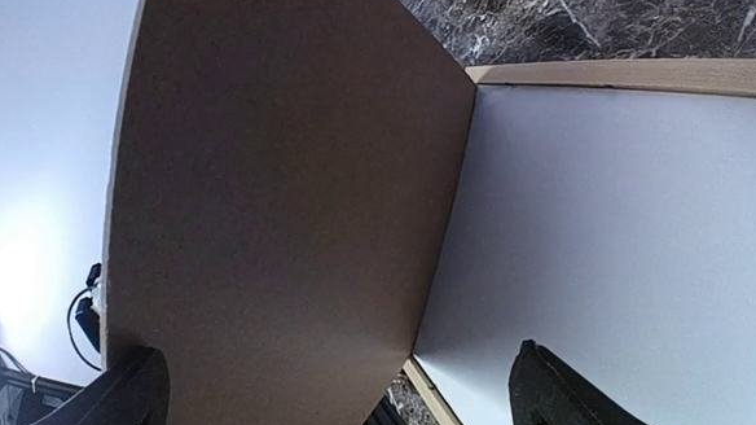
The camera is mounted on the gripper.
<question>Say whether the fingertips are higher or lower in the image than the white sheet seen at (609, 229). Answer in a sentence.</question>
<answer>In the image, the fingertips appear lower than the white sheet seen at (609, 229).</answer>
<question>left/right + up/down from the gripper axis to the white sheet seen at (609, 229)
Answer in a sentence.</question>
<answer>To center the white sheet seen at (609, 229) on the tool axis, the gripper moves 177 mm right and 67 mm down.</answer>
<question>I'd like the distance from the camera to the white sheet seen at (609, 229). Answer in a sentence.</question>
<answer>The camera is separated from the white sheet seen at (609, 229) by 250 mm.</answer>
